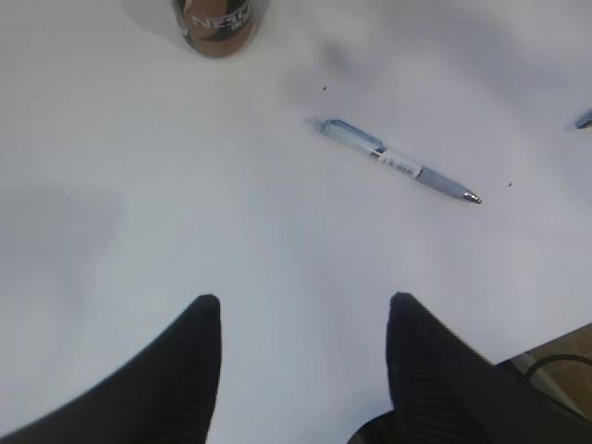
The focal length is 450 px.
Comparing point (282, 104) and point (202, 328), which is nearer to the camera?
point (202, 328)

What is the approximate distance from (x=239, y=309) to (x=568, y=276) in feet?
0.871

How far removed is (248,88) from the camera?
0.356 metres

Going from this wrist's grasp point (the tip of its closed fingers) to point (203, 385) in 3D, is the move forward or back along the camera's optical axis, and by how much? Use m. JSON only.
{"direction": "back", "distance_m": 0.019}

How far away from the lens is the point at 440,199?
1.198 feet

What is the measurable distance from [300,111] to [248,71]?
0.167 feet

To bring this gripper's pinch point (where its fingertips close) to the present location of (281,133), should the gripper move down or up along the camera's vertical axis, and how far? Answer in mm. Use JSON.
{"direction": "up", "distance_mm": 90}

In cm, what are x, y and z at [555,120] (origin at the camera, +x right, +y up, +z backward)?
(21.4, 7.2, -37.9)

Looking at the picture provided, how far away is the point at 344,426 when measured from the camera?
347mm

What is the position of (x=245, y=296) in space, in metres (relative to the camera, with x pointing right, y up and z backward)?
(-0.039, -0.068, -0.345)

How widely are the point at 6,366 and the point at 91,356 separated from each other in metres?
0.059

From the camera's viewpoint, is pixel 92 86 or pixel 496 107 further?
pixel 496 107

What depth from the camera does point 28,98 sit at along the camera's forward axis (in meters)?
0.340

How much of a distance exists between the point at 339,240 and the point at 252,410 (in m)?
0.143

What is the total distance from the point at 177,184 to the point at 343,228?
132 millimetres

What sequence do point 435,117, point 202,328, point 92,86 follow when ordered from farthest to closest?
1. point 435,117
2. point 92,86
3. point 202,328

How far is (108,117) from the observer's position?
0.344 m

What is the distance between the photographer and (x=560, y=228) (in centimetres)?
37.3

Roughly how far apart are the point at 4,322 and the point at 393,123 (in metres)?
0.326

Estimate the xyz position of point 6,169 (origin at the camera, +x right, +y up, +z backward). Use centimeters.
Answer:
(-21.1, 2.8, -33.5)

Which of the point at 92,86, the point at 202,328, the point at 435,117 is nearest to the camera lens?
the point at 202,328

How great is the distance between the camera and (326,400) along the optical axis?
34.7 cm

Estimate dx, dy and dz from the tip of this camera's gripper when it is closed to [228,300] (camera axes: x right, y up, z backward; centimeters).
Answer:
(-5.4, -3.8, -22.4)

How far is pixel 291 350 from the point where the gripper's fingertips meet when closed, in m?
0.239

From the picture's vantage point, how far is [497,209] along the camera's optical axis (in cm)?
36.9

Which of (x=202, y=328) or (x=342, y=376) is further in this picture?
(x=342, y=376)

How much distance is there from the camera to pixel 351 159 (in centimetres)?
36.0
